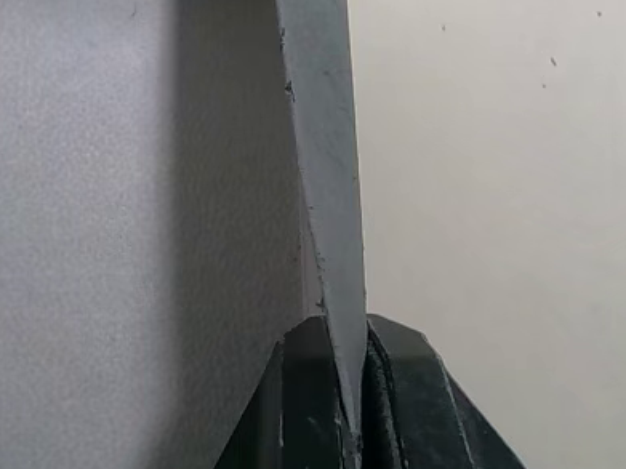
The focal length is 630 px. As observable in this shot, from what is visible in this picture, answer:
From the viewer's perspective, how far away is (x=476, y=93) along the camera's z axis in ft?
0.440

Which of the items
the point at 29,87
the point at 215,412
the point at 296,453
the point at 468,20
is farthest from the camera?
the point at 468,20

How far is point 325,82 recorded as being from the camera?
0.286 feet

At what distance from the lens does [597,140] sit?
0.436ft

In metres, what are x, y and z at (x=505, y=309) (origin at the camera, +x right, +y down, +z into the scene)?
(0.035, 0.014, 0.117)

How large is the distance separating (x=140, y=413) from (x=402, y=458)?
4.8 cm

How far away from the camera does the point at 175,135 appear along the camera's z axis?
117 mm

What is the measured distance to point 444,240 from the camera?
12.0cm

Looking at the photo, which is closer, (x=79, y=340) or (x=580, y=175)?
(x=79, y=340)

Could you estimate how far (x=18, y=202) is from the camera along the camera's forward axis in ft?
0.349

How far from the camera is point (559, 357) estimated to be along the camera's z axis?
0.378 feet

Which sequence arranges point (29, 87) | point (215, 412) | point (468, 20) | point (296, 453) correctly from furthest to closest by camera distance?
point (468, 20) → point (29, 87) → point (215, 412) → point (296, 453)

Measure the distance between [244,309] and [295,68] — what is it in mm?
40

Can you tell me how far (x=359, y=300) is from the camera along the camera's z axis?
7.7cm

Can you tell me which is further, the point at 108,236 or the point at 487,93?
the point at 487,93

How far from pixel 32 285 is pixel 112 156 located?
0.028m

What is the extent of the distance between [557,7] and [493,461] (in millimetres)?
115

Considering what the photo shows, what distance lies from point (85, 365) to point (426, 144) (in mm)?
76

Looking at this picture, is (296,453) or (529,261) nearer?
(296,453)

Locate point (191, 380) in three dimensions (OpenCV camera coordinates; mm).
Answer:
(-19, 23, 97)

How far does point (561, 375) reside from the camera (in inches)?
4.49

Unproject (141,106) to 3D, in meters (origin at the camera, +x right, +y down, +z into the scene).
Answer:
(-0.032, -0.024, 0.118)

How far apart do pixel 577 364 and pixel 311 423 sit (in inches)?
2.75
